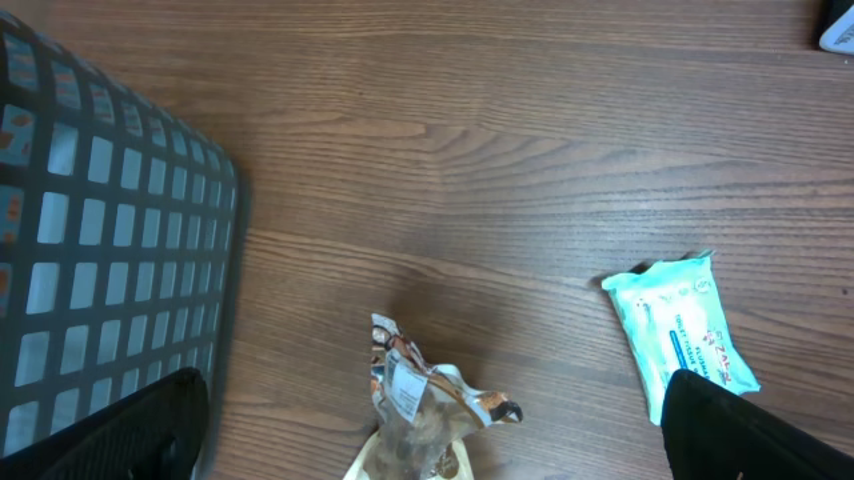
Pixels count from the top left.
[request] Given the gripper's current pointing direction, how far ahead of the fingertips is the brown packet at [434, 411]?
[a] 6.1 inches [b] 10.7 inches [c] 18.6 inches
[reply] a
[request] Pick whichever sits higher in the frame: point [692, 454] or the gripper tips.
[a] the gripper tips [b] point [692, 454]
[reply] a
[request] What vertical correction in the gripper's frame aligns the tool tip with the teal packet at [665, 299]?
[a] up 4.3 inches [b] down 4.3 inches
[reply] b
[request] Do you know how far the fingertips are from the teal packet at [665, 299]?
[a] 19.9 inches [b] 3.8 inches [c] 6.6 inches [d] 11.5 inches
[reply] d
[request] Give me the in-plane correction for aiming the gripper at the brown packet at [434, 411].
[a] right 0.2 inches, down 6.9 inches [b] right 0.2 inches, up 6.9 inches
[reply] a
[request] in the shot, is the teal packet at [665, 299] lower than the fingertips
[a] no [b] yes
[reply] a
